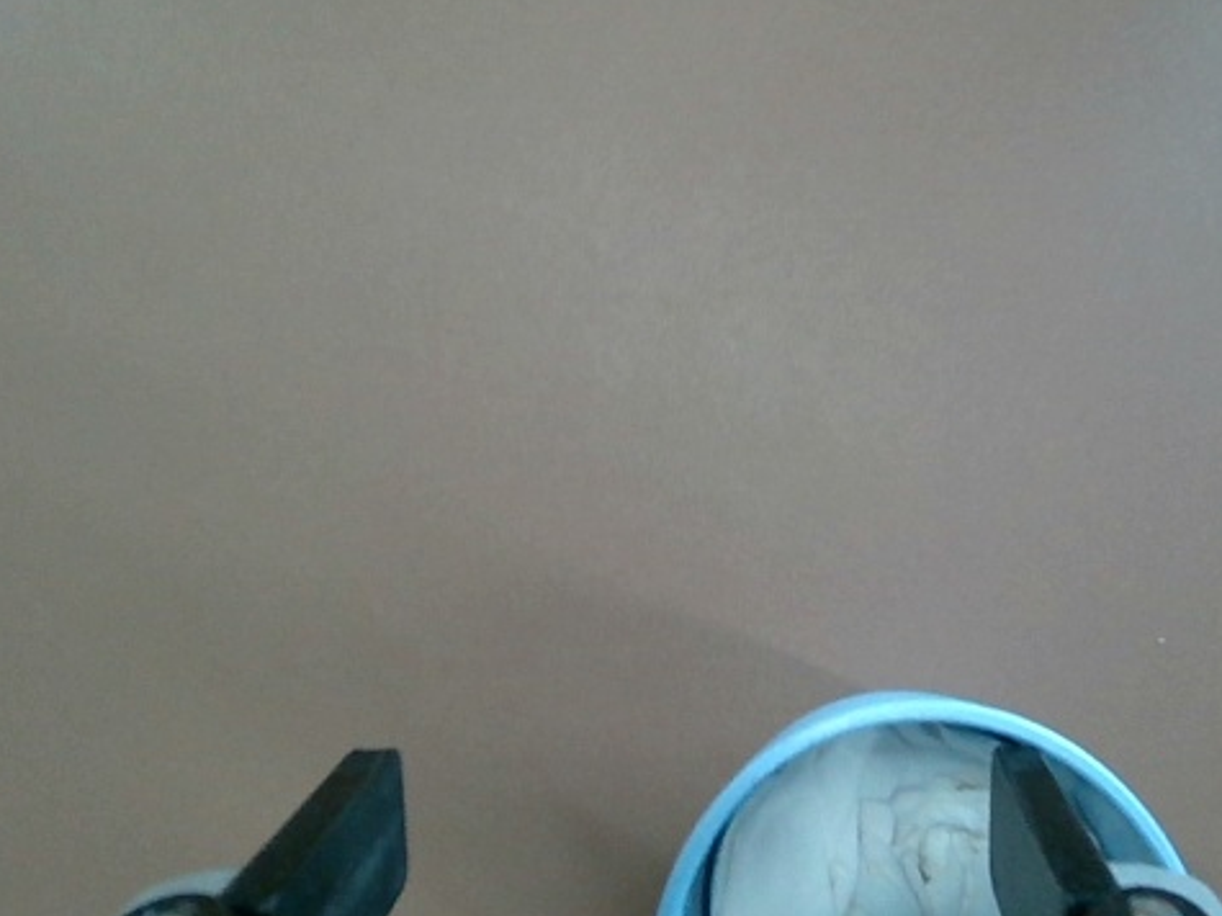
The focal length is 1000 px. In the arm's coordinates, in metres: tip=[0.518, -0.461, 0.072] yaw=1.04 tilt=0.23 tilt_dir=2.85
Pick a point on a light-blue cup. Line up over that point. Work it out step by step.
Light-blue cup: at (1122, 824)
Going straight down, the gripper lands at: (738, 692)
Offset right in the image ≈ 0.083 m
Offset up in the image ≈ -0.024 m
Image right, in the arm's axes = (cos(yaw), sin(yaw)) = (cos(1.04), sin(1.04)) = (0.506, 0.862)
Image up, in the arm's axes = (-sin(yaw), cos(yaw)) = (-0.862, 0.506)
Move = offset right * image right + offset up * image up = 0.083 * (0.506, 0.862) + (-0.024) * (-0.862, 0.506) = (0.063, 0.059) m
Goal = tip + move = (0.518, -0.461) + (0.063, 0.059) = (0.581, -0.402) m
Distance to move = sqrt(0.063^2 + 0.059^2) = 0.086 m
Lined up already (within 0.02 m)? 0.086 >= 0.02, so no
